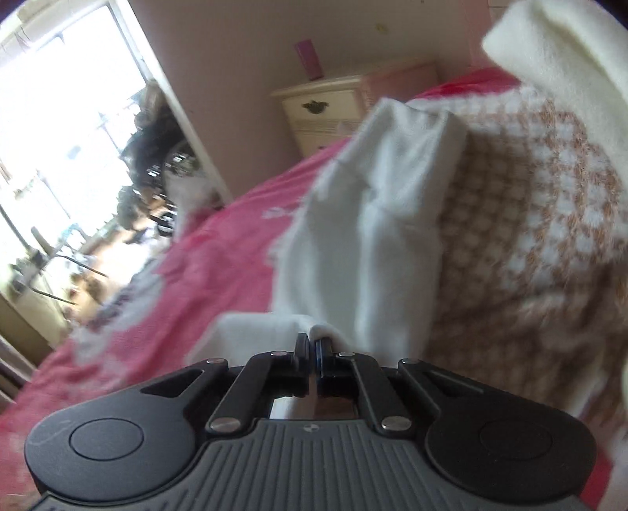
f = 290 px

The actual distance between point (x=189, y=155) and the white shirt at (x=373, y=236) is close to one hundred sixty-seven centimetres.
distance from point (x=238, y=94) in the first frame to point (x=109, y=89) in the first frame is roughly two hundred two centimetres
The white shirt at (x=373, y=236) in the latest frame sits sixteen centimetres from the camera.
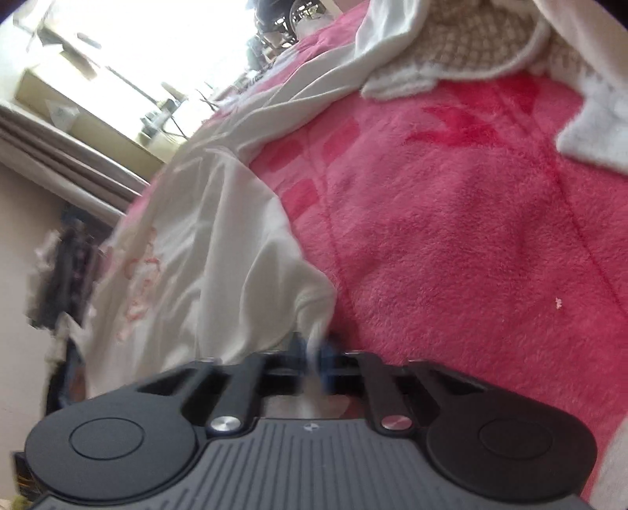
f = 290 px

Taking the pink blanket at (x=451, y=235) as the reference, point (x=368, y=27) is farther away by thirteen centimetres.
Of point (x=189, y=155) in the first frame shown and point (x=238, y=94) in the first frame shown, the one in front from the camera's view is point (x=238, y=94) in the first frame shown.
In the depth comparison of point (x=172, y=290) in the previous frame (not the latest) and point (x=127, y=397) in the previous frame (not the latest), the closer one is point (x=127, y=397) in the previous frame (not the latest).
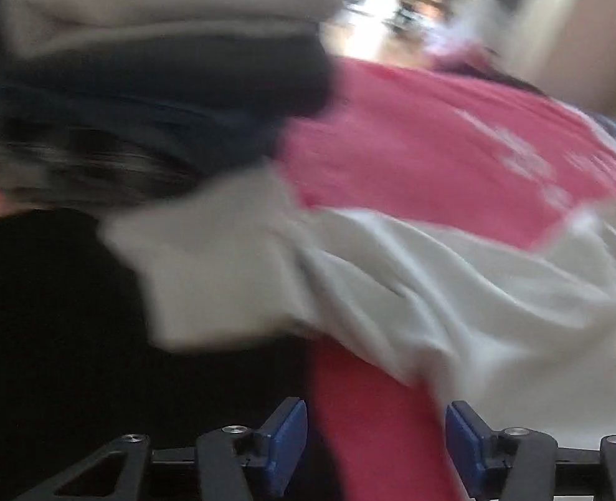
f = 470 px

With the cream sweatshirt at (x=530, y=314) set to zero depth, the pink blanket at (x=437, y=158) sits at sixteen centimetres.
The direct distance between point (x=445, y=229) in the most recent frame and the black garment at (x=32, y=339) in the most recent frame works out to thirty-two centimetres.
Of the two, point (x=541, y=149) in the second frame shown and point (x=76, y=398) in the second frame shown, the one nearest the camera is point (x=541, y=149) in the second frame shown.
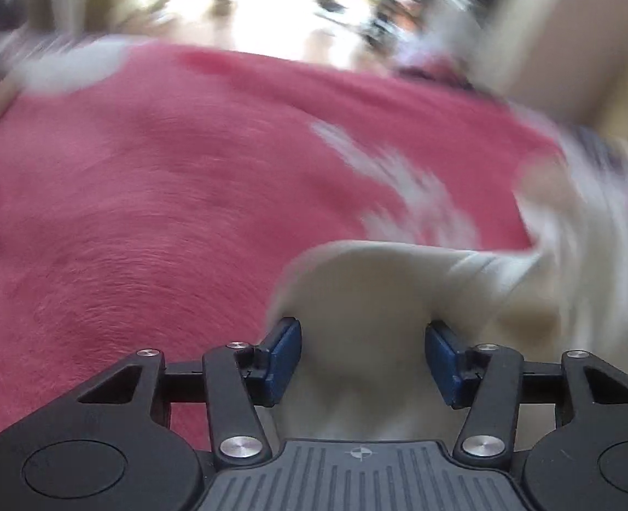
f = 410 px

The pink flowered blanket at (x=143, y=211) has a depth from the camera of twenty centimetres.
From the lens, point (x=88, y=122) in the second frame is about one hundred thirty-five centimetres away.
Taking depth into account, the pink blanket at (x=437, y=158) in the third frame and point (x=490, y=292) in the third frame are twenty-one centimetres apart.
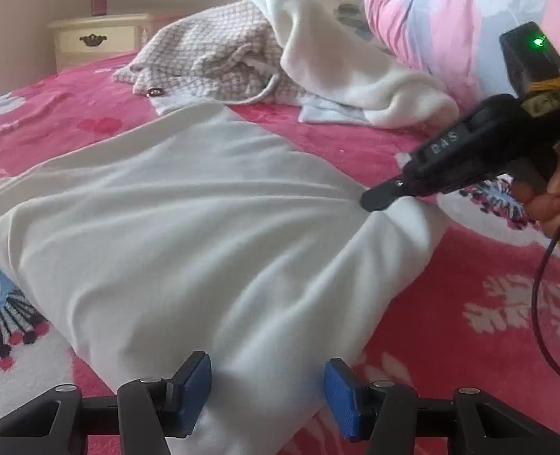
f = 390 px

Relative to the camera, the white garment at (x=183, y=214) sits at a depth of twenty-two centimetres.
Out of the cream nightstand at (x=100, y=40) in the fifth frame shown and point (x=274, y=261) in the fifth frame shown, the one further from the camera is the cream nightstand at (x=100, y=40) in the fifth frame shown.
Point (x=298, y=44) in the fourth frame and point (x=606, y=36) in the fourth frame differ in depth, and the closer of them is point (x=606, y=36) in the fourth frame.
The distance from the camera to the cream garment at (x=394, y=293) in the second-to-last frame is fourteen centimetres.
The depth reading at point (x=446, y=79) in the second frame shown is nineteen centimetres.
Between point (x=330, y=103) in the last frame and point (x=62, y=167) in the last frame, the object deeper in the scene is point (x=330, y=103) in the last frame.
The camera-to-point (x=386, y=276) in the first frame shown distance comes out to fifteen centimetres.
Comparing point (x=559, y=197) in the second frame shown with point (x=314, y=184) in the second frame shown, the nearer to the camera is point (x=559, y=197) in the second frame shown.
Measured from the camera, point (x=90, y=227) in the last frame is twenty centimetres away.
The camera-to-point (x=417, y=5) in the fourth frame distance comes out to one hundred fifty centimetres.
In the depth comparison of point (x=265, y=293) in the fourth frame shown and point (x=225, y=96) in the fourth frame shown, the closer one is point (x=265, y=293) in the fourth frame shown.
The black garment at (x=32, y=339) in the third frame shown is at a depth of twenty-one centimetres.
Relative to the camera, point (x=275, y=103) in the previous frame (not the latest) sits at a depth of twenty-eight centimetres.
